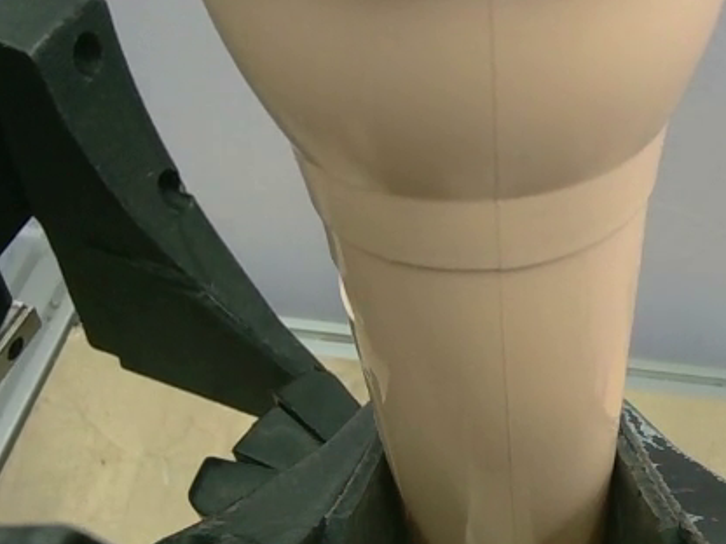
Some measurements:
<question>Is the point at (445, 419) in front of the point at (632, 379), as seen from the camera? Write 1 for yes and 0 for no.</question>
<answer>1</answer>
<question>need distance the point at (475, 180) to the point at (173, 398)
A rough figure will do.</question>
<answer>506 millimeters</answer>
<question>Which is the closer of the two, the point at (44, 255) or the point at (475, 180)?</question>
<answer>the point at (475, 180)</answer>
<question>Give me the depth of the point at (419, 115). A rough figure will do.</question>
<answer>53 millimeters</answer>
